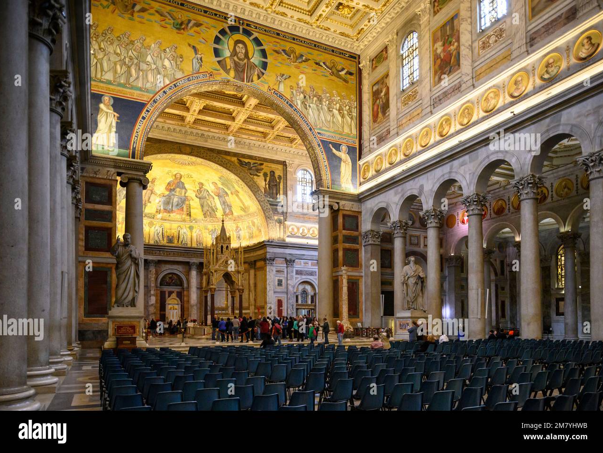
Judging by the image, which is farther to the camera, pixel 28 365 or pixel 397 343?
pixel 397 343

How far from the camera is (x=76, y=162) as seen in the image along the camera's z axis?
18210mm

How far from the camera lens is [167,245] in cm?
4375

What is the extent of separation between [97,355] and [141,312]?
2348mm

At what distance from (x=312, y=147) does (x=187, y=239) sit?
732 inches

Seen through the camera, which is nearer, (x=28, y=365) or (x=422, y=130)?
(x=28, y=365)

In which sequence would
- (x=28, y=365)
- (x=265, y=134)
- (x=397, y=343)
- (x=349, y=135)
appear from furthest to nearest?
(x=265, y=134) → (x=349, y=135) → (x=397, y=343) → (x=28, y=365)

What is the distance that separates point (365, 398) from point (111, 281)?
19317 mm

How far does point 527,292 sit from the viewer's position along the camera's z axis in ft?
67.0

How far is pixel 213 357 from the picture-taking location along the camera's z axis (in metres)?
13.4

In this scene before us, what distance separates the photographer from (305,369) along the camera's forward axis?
10.0m

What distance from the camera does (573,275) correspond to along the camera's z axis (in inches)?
1119

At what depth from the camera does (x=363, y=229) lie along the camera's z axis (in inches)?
1245

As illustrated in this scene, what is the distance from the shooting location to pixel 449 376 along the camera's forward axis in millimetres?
9126

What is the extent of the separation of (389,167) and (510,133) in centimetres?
879

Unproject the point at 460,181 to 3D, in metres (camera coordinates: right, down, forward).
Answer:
(7.58, -2.14, 24.57)

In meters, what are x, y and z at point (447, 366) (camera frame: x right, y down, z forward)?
(2.66, 2.54, 9.36)

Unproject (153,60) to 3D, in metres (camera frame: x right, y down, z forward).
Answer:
(-7.63, -8.56, 26.52)

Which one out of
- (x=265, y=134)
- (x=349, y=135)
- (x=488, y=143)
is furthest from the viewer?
(x=265, y=134)

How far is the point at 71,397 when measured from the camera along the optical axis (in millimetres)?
9903

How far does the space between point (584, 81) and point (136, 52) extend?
20.3 meters

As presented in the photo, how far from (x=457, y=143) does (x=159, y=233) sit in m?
28.2

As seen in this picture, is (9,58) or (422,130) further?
(422,130)
